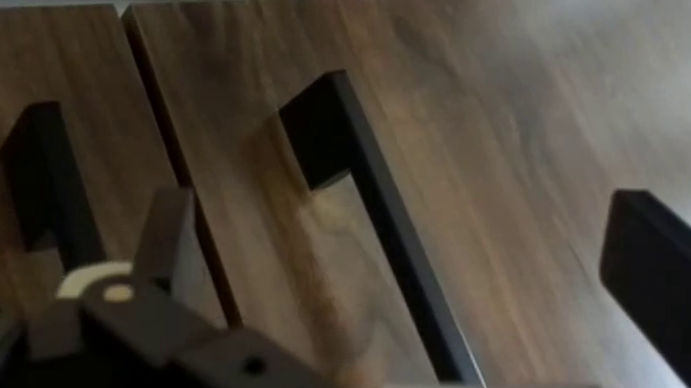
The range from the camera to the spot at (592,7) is 0.446 m.
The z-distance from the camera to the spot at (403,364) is 0.279 m.
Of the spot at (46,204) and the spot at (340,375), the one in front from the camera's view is the spot at (46,204).
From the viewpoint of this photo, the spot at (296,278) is 0.265 m away.
